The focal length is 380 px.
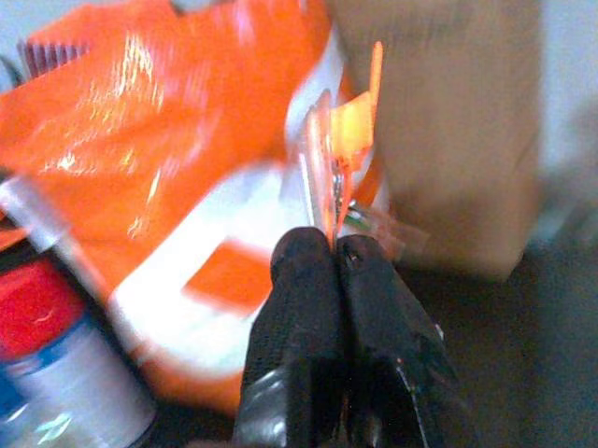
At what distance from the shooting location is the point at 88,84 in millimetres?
229

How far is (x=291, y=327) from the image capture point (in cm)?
6.2

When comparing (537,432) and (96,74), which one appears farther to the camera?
(537,432)

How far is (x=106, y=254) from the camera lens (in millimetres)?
264

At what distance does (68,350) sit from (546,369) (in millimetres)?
398

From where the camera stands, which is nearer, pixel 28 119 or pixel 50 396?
pixel 28 119

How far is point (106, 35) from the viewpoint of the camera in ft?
0.75

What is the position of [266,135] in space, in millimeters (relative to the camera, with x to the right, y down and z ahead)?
(-27, -67, 283)

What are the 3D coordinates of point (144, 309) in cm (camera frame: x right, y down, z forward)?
(-11.6, 6.1, 27.8)

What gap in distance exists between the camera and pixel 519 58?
0.34 m

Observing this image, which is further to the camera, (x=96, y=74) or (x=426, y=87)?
(x=426, y=87)

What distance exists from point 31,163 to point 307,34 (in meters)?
0.22

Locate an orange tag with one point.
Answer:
(350, 126)

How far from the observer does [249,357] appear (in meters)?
0.06

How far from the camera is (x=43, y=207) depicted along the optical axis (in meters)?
0.25

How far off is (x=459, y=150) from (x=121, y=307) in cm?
34.3

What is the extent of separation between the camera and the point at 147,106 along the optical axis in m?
0.24

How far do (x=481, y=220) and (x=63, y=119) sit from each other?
392 mm
